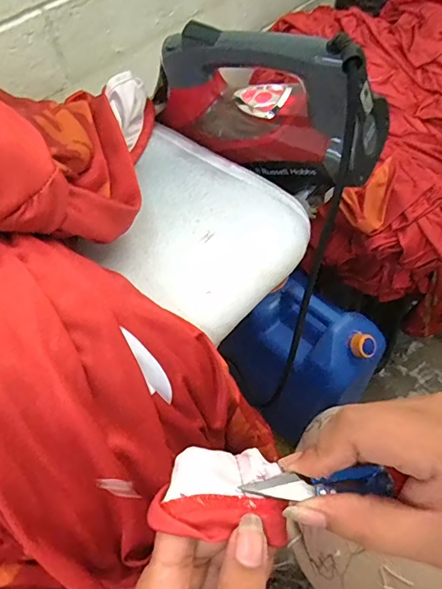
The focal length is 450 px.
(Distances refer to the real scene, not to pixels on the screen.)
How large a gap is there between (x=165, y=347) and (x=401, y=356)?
38.19 inches

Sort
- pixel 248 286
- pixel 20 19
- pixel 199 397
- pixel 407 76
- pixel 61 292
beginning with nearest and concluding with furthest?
pixel 61 292 < pixel 199 397 < pixel 248 286 < pixel 20 19 < pixel 407 76

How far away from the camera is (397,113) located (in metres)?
0.766

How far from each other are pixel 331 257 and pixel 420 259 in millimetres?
154

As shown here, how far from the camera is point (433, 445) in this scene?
18.3 cm

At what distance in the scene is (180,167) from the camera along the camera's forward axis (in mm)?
461

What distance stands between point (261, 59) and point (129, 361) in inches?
12.53

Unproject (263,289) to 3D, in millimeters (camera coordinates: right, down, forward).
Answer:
(38, -4, 408)

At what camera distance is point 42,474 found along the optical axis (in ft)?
0.811

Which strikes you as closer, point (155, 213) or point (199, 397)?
point (199, 397)

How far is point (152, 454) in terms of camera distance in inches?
12.02

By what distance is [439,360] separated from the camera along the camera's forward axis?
1131mm

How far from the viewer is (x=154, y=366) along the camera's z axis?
307 millimetres

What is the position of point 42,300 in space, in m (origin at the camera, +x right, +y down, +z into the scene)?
(-0.101, 0.003, 0.253)

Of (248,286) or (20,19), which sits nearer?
(248,286)

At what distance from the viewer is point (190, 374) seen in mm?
337

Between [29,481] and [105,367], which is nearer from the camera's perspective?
[29,481]

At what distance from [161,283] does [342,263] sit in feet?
1.756

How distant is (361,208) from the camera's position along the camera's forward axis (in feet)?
2.336

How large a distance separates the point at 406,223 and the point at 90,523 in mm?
640

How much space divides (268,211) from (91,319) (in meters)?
0.219

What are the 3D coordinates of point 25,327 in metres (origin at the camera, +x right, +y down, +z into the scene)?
(-0.105, 0.018, 0.241)

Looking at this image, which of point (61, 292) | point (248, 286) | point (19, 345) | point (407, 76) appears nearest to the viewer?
point (19, 345)
